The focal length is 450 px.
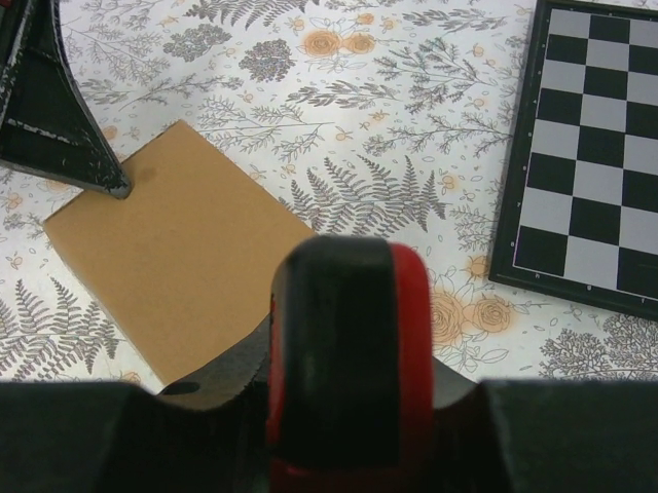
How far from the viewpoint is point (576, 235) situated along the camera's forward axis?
332mm

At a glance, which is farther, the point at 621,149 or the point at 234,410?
the point at 621,149

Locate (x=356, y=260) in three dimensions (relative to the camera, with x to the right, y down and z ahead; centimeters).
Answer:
(0.4, 0.2, 6.5)

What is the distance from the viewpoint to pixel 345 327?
0.062 metres

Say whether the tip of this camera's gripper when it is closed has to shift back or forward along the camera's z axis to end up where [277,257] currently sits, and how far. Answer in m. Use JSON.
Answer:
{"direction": "forward", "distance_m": 0.113}

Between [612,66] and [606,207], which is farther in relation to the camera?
[612,66]

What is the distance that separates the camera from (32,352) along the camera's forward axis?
349 mm

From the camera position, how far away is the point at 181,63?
47.7 centimetres

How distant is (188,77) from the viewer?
46.6 cm

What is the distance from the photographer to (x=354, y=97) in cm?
43.6

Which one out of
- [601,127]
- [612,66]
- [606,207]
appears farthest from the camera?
[612,66]

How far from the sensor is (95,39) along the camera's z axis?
50.6 cm

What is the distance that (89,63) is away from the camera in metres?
0.489

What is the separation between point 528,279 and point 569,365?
0.216ft

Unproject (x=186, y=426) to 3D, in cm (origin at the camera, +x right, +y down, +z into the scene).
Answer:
(-1.5, 1.9, 4.6)

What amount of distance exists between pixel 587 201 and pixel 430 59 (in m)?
0.212

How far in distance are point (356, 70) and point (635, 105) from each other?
0.830 ft

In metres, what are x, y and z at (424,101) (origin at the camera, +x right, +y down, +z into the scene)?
(0.091, -0.139, 0.427)

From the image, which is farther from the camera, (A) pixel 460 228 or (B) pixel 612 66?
(B) pixel 612 66

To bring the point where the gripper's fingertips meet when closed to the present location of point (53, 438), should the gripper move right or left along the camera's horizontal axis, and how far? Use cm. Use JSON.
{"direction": "left", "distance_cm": 1.9}

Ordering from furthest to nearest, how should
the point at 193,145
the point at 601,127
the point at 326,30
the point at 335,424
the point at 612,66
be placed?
the point at 326,30
the point at 612,66
the point at 601,127
the point at 193,145
the point at 335,424

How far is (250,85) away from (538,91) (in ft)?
0.898

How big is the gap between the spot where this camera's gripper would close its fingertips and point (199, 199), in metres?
0.162

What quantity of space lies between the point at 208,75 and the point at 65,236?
0.258 meters

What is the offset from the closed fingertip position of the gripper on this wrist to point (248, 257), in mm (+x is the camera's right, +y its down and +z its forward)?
(-47, -14, 114)

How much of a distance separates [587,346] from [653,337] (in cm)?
4.8

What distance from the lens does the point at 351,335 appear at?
0.202ft
